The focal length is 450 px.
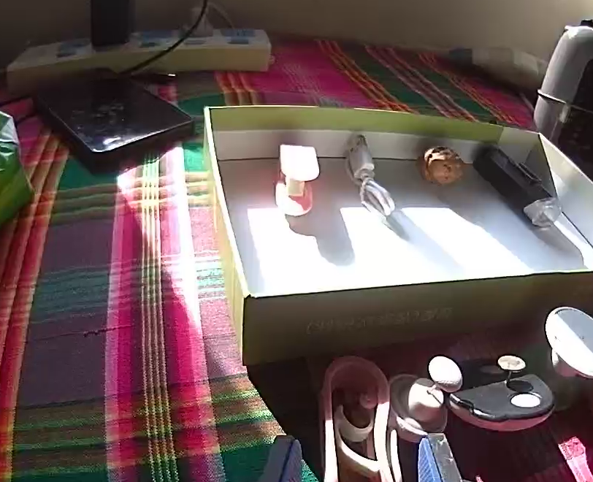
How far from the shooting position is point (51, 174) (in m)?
0.246

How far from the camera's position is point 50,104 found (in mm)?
304

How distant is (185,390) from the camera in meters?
0.150

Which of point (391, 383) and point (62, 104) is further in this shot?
point (62, 104)

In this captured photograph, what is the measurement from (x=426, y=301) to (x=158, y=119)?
8.60 inches

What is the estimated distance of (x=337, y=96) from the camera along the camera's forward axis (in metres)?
0.377

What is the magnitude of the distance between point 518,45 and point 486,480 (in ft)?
2.171

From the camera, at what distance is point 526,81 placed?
0.494 metres

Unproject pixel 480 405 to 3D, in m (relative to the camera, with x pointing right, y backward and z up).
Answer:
(0.059, -0.129, -0.052)

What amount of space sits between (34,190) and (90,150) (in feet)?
0.135

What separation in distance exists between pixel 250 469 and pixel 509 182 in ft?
0.775

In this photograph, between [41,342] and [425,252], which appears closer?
[41,342]

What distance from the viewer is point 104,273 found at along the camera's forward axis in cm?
19.0

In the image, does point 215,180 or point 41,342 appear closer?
point 41,342

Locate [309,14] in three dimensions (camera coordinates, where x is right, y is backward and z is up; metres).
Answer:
(0.007, -0.525, 0.291)

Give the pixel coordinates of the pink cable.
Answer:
[360,436]

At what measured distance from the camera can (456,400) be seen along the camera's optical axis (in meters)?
0.134

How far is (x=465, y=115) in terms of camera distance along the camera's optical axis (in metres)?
0.406
